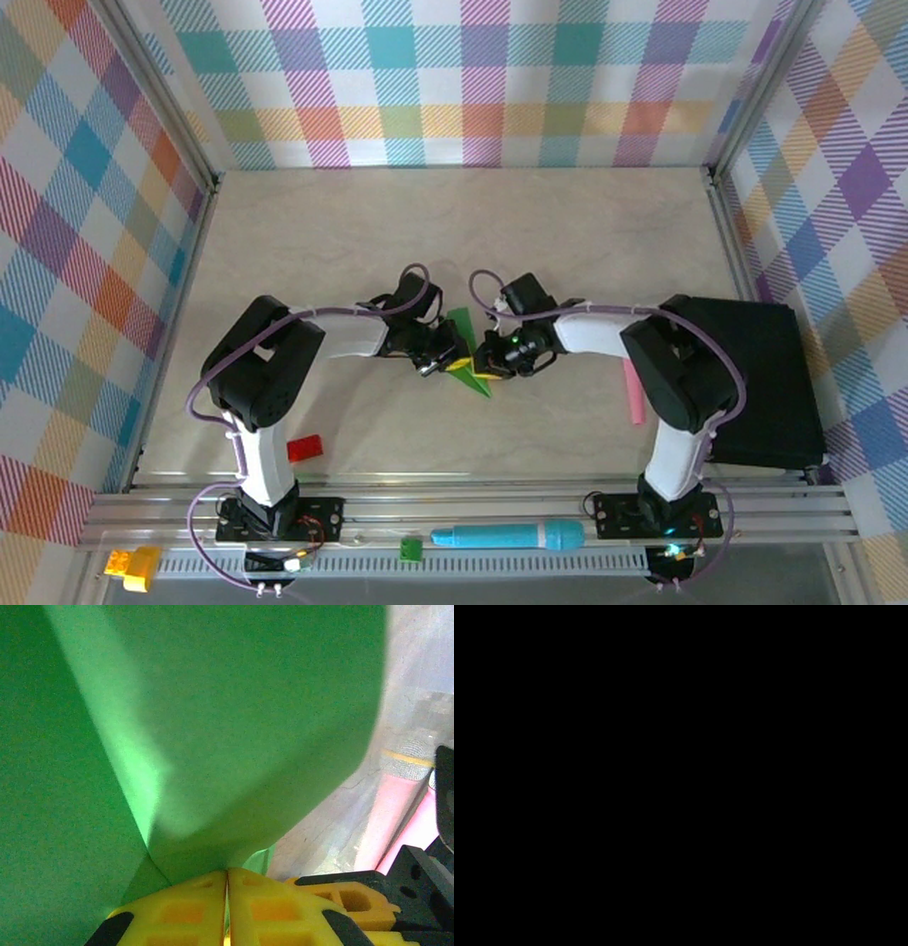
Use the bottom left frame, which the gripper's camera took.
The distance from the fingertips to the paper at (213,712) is 2.3 in.
